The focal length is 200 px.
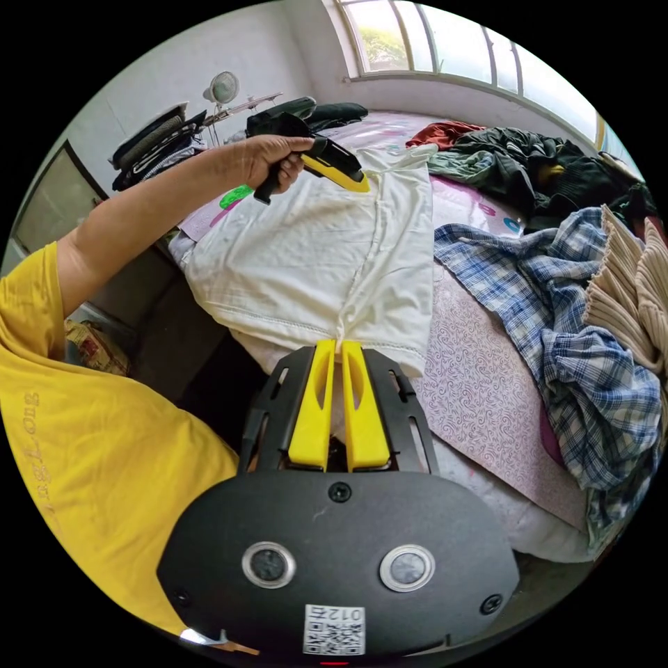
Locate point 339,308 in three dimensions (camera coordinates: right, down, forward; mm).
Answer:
(3, -35, 215)

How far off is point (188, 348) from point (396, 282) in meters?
1.591

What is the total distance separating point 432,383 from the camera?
173 millimetres

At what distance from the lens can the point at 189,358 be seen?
1.208 m

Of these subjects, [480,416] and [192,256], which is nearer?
[480,416]

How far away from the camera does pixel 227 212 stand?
1.309 ft

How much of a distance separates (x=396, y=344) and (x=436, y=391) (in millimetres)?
61

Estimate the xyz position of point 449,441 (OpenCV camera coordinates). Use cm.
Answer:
(10.5, 9.4, 15.0)

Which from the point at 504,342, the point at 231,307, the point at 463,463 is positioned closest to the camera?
the point at 463,463

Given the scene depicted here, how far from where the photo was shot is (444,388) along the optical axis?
0.556 feet

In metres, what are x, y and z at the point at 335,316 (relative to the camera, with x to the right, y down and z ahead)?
(-0.001, -0.027, 0.213)

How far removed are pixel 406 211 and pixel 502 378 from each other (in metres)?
0.288

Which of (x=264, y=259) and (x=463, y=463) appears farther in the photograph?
(x=264, y=259)

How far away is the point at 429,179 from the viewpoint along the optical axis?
31.5 cm

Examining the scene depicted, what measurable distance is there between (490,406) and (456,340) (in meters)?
0.078

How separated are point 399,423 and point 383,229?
282 millimetres

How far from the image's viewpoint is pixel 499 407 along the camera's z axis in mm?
148

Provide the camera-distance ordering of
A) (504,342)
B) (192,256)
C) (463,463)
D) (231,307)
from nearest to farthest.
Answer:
(463,463) → (504,342) → (231,307) → (192,256)

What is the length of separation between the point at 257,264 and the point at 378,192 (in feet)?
0.895

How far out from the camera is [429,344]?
18.6 centimetres

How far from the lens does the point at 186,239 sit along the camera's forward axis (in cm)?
38.9

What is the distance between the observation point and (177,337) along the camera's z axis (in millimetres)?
1311

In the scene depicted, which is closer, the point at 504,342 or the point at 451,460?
the point at 451,460
